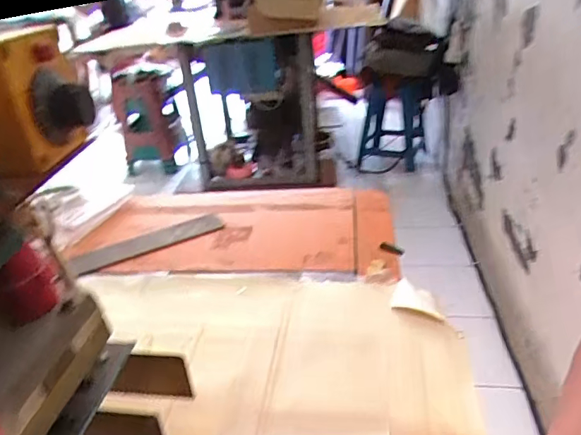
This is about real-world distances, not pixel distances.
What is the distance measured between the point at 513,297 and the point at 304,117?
4.462 feet

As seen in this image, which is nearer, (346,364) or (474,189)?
(346,364)

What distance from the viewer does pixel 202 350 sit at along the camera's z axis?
474 mm

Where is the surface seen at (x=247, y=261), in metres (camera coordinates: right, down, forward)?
(-0.055, 0.057, 0.605)

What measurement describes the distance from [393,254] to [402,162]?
2.37 metres

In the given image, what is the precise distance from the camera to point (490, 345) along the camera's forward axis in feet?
5.03

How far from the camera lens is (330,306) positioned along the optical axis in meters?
0.52

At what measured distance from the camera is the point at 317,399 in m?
0.41

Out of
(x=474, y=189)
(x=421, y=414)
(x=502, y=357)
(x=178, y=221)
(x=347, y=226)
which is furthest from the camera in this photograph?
(x=474, y=189)

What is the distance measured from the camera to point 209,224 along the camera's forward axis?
0.72m

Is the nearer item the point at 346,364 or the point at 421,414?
the point at 421,414

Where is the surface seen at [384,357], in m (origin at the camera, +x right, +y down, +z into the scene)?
(0.087, 0.130, 0.445)

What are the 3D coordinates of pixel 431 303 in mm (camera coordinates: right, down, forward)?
(147, 91, 506)

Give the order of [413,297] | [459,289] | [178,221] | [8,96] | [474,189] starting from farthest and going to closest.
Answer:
[474,189]
[459,289]
[178,221]
[413,297]
[8,96]

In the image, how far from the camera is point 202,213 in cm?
74.6

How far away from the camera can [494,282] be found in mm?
1648

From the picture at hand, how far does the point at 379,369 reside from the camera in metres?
0.44

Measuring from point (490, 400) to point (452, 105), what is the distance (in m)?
1.41

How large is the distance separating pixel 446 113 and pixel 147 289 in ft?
7.14

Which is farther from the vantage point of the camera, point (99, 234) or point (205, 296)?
point (99, 234)

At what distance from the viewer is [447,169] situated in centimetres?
262.6

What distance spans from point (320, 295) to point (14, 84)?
1.195 feet

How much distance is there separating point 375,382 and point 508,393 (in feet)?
3.85
